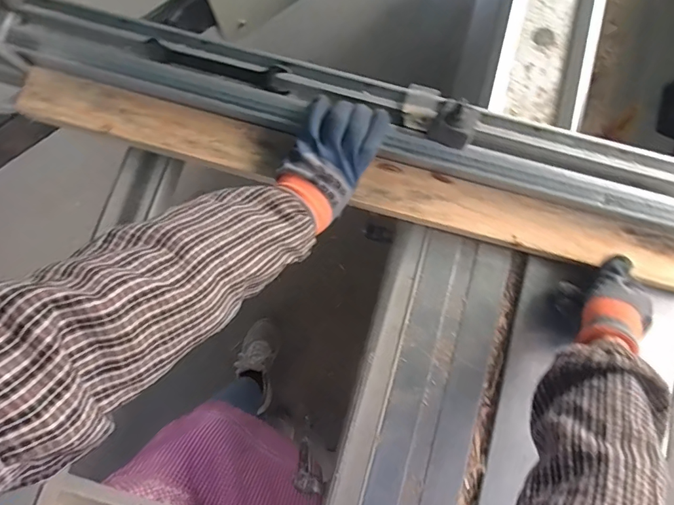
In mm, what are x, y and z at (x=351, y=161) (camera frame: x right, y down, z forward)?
(16, -99, 481)

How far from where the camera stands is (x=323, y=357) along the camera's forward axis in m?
1.314

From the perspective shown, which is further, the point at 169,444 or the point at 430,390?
the point at 169,444

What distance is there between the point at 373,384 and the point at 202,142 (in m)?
0.351

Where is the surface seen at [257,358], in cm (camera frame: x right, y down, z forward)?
(-20.8, 28.2, 117.8)

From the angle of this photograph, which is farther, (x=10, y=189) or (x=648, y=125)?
(x=10, y=189)

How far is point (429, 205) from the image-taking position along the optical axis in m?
0.516

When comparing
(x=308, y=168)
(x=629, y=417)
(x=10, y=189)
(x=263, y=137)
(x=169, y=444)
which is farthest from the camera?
(x=10, y=189)

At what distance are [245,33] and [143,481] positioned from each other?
104.2cm

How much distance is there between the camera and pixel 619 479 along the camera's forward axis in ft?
0.981

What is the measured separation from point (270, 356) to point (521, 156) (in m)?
0.912

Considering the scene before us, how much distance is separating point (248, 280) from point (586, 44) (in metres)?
0.654

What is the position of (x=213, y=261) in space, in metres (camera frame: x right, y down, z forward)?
(-0.098, 0.008, 0.357)

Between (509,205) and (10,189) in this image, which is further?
(10,189)

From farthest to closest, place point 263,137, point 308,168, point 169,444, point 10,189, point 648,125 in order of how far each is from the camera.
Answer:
point 10,189 → point 169,444 → point 648,125 → point 263,137 → point 308,168

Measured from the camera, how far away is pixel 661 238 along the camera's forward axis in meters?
0.498

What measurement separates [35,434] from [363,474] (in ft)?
1.169

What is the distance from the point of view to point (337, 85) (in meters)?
0.513

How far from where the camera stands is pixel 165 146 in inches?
21.17

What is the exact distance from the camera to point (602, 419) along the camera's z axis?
343mm

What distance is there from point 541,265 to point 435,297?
0.442 feet

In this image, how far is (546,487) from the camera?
327mm

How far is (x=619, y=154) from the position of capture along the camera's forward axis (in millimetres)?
483
